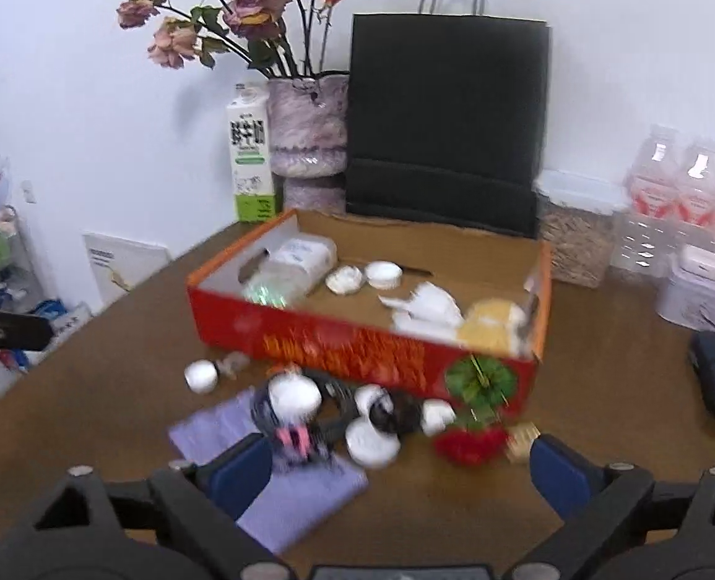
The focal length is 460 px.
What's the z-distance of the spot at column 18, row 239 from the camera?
Close to 144.5 cm.
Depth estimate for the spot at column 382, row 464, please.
Depth: 32.4 cm.
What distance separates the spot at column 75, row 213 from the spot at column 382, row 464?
About 129.2 cm, straight-line.
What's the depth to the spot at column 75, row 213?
Depth: 119.7 cm.
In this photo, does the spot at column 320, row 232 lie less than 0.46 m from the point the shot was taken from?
no
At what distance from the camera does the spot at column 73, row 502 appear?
It's 7.2 cm away.
